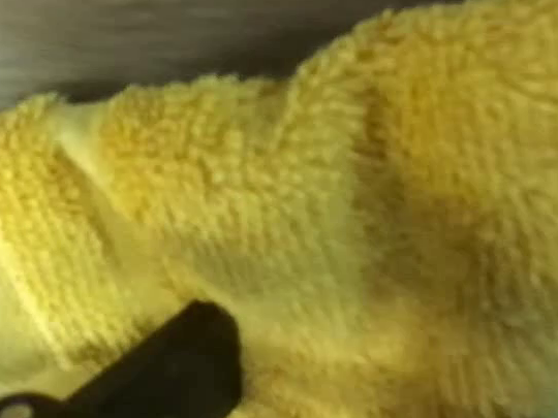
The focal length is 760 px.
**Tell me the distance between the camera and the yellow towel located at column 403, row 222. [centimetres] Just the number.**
11.8

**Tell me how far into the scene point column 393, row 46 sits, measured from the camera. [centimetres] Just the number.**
11.1

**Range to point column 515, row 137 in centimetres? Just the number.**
10.6

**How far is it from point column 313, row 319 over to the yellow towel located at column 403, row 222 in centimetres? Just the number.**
2.3

